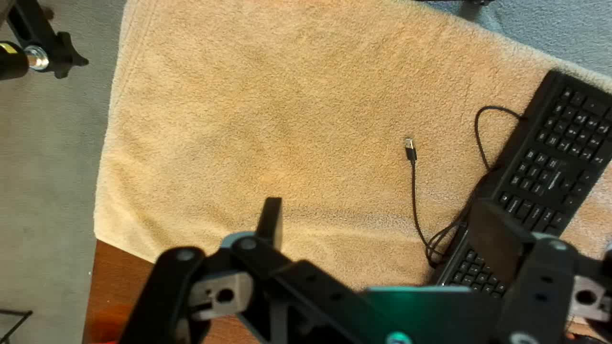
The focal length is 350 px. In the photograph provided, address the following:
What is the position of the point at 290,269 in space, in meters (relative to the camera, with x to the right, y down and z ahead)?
(-0.005, 0.026, 0.095)

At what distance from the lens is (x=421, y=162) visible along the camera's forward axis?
0.488 metres

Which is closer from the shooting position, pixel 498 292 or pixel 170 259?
pixel 170 259

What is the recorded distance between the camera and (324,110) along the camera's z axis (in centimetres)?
46.3

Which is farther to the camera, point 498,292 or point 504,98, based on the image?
point 498,292

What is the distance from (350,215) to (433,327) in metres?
0.437

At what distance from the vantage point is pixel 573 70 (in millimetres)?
443

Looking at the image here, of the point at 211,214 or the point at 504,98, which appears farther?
the point at 211,214

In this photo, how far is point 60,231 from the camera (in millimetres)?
1424

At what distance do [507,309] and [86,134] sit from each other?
4.882ft

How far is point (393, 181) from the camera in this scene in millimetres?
498

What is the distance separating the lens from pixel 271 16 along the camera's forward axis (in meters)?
0.423

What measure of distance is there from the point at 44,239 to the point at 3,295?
1.240 feet

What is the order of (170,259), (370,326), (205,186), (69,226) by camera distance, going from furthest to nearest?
(69,226) > (205,186) > (170,259) > (370,326)

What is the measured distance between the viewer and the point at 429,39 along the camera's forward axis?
432 millimetres

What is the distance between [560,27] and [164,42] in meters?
0.488

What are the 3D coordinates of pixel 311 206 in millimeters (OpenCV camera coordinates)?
(5, 48, 512)

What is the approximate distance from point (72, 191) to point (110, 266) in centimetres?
101.4

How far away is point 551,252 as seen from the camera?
112 millimetres

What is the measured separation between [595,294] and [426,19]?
388 mm

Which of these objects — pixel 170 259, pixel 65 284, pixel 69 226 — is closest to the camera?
pixel 170 259

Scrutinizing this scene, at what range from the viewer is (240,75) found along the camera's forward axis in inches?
17.59

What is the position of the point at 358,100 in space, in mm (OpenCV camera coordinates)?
(65, -95, 458)
